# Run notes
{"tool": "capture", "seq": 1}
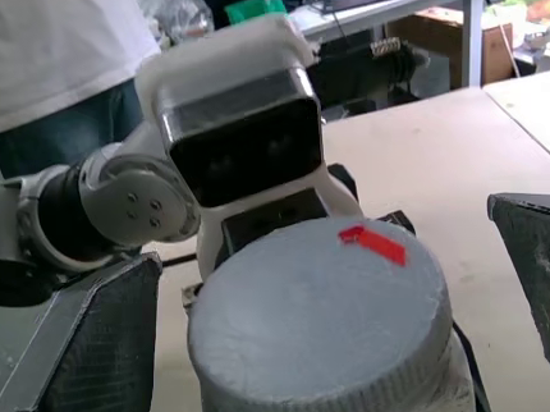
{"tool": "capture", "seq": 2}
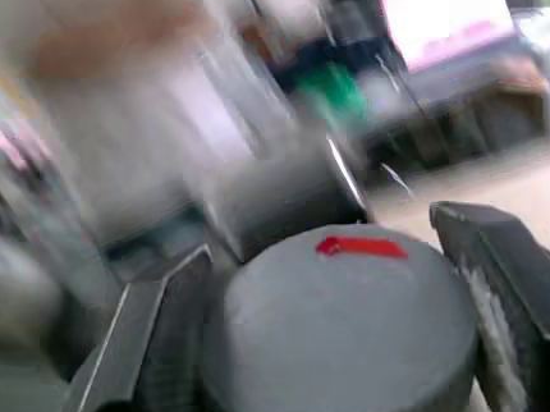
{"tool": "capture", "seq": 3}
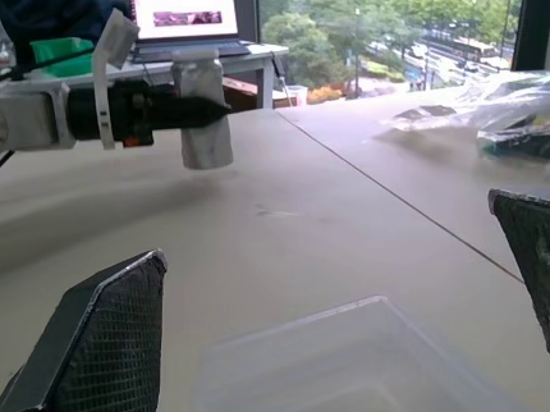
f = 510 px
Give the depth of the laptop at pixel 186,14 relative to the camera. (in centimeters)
165.9
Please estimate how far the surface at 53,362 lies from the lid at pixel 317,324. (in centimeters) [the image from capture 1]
4.0
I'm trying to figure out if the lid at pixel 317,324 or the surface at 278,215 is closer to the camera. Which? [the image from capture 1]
lid at pixel 317,324
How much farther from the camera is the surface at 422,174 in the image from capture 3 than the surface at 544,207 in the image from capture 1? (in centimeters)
44.2
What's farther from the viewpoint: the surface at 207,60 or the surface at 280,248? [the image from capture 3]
surface at 207,60
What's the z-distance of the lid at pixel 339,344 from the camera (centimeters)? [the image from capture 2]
7.6
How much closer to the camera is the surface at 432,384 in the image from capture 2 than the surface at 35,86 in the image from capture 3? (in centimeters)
35.7
